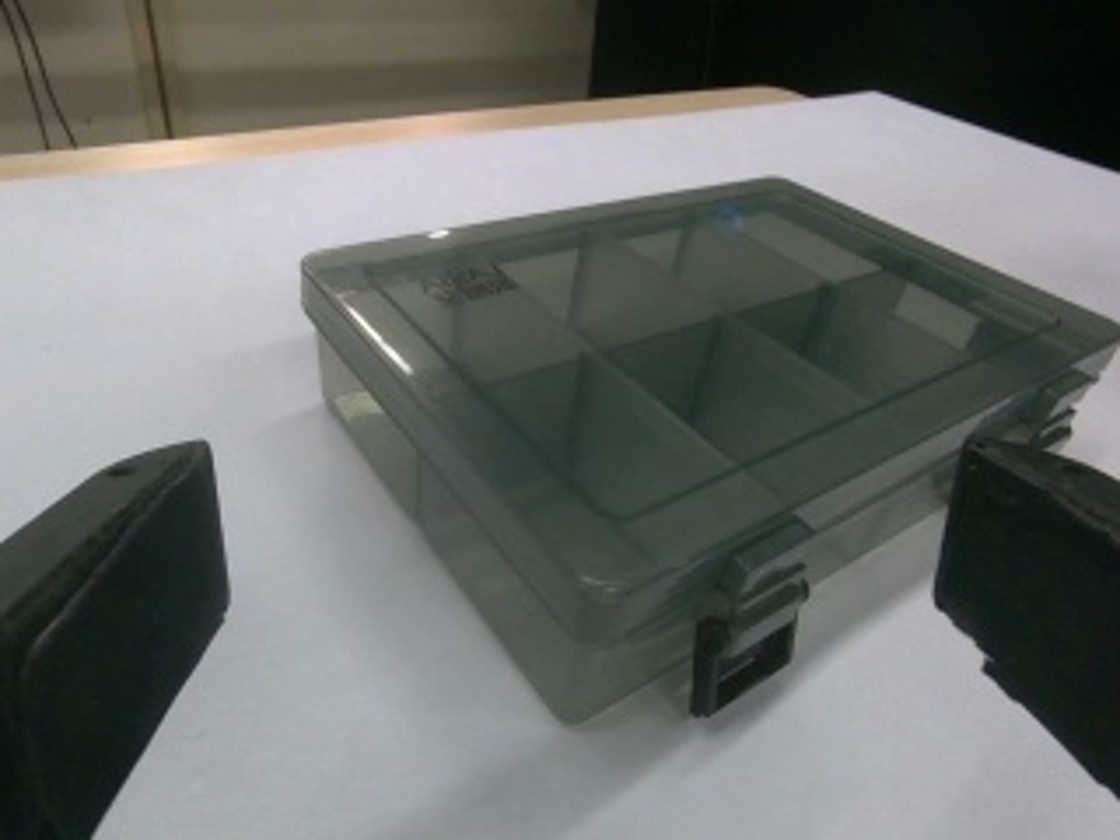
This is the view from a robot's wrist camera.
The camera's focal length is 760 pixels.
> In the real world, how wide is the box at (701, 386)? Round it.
Close to 19 cm.
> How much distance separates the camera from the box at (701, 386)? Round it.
Around 21 cm.
